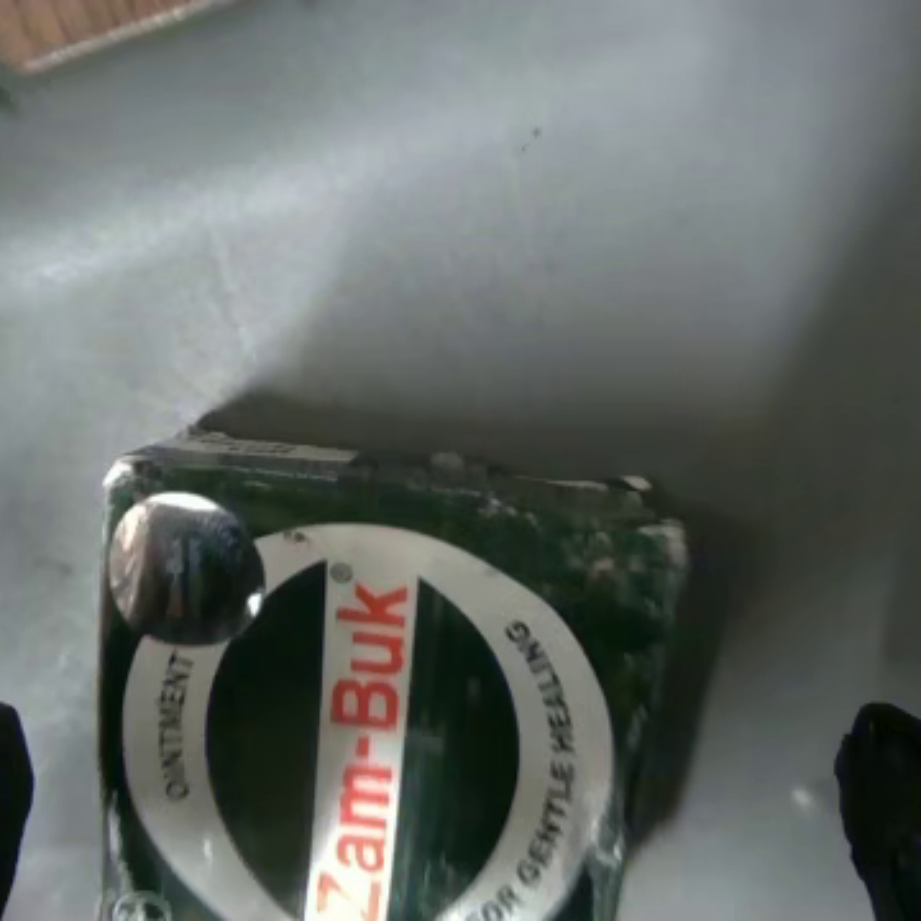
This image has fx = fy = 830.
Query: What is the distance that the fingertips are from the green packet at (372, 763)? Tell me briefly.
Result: Roughly 9 millimeters.
